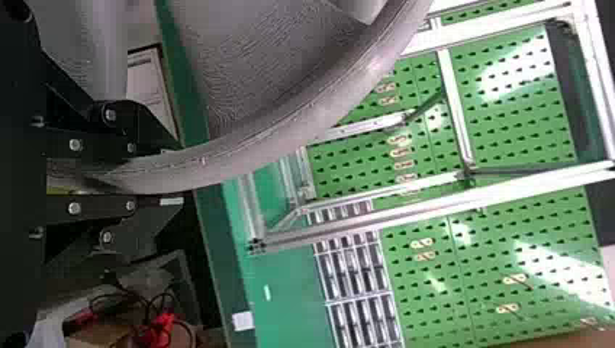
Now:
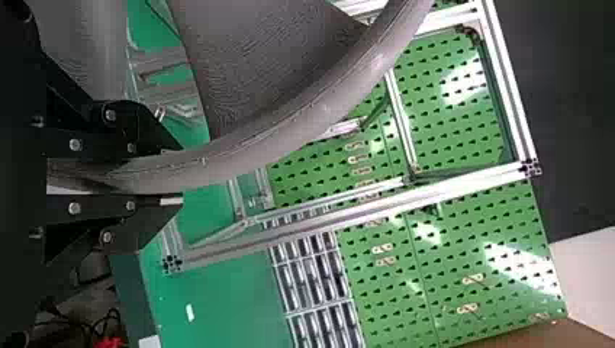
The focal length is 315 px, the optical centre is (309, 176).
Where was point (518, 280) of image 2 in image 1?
[564, 283]
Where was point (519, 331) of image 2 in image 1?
[564, 335]
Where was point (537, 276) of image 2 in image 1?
[585, 280]
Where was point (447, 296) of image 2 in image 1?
[486, 295]
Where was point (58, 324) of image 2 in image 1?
[122, 296]
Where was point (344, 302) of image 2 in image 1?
[383, 294]
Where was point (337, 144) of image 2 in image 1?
[380, 137]
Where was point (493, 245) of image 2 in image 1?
[538, 246]
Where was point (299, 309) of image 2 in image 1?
[339, 298]
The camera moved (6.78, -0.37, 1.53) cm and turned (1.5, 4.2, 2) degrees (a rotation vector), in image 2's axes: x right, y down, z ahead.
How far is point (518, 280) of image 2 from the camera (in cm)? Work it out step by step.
Same point in image 1: (564, 283)
Lens distortion: small
Without the rotation = (564, 283) rotated by (-1.5, -4.2, -2) degrees = (533, 278)
Shift in x = 533 - 518 = 15 px
Pixels from centre = 533 - 309 = 224 px
Depth = (focal length * move right - pixels from centre * move ahead) / shift = (315 * 6.78 - 224 * 1.53) / 15 = (2135.7 - 342.72) / 15 = 1792.98 / 15 = 119.5 cm
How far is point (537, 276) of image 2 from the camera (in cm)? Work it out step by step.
Same point in image 1: (585, 280)
Lens distortion: small
Without the rotation = (585, 280) rotated by (-1.5, -4.2, -2) degrees = (552, 274)
Shift in x = 552 - 537 = 15 px
Pixels from centre = 552 - 309 = 243 px
Depth = (focal length * move right - pixels from centre * move ahead) / shift = (315 * 6.78 - 243 * 1.53) / 15 = (2135.7 - 371.79) / 15 = 1763.91 / 15 = 117.6 cm
